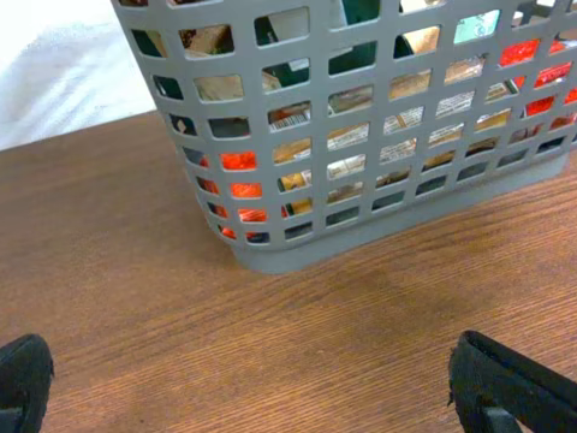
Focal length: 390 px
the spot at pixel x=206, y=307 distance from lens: 293 millimeters.
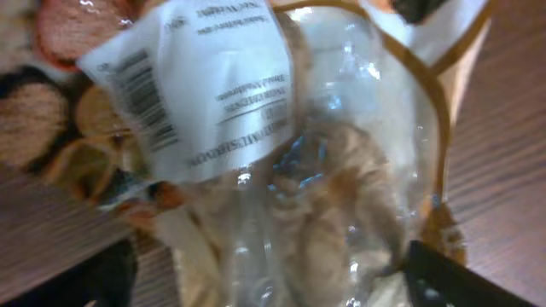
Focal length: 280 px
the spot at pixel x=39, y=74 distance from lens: 81 millimeters.
